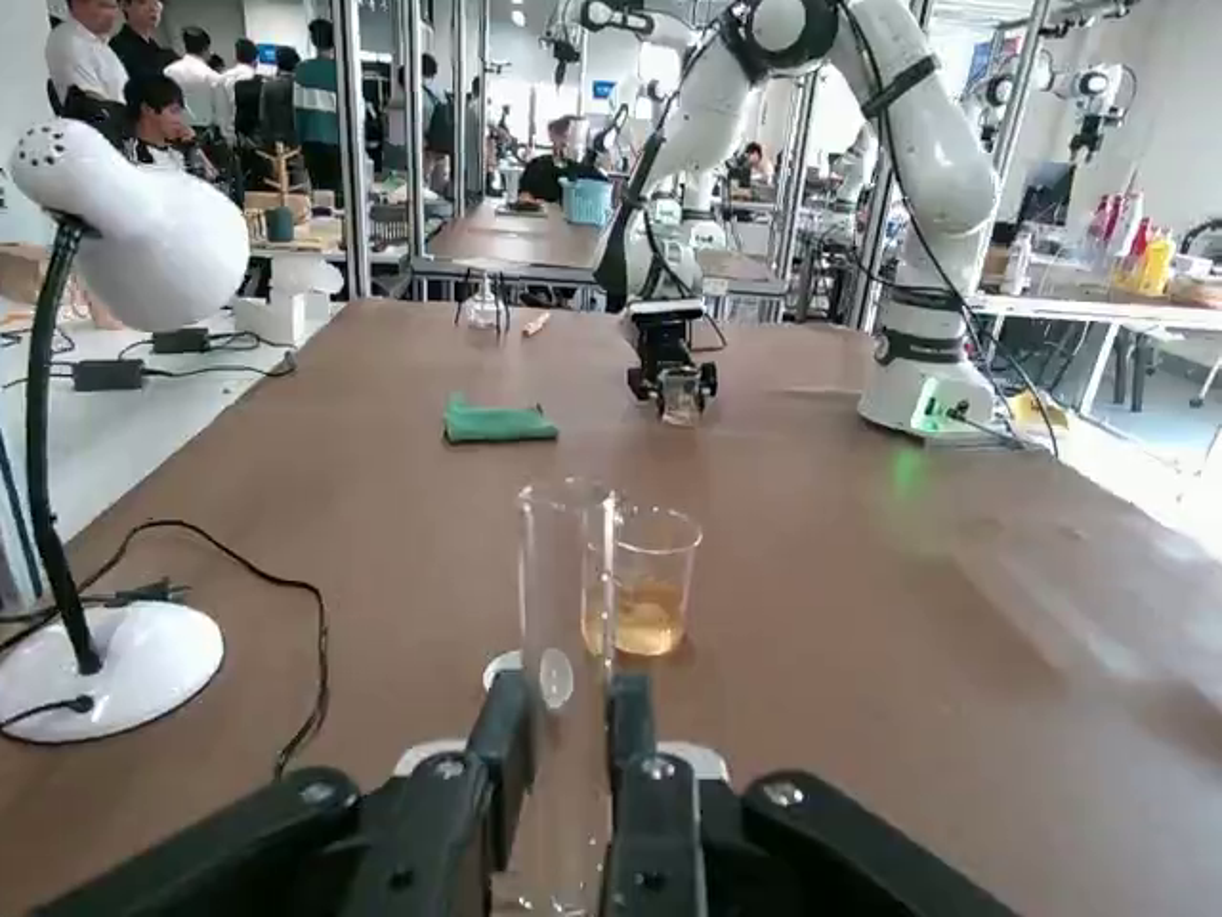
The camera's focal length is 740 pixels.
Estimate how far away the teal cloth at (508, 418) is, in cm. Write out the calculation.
True size ≈ 13.4 cm
Edges: (445, 418), (545, 418)
Apparent size = 545 - 445 = 100 px
Distance = focal length × true size / apparent size = 740 × 13.4 / 100 = 99.2 cm
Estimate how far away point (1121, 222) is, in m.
2.54
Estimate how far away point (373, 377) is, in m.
1.18
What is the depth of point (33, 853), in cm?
39.5
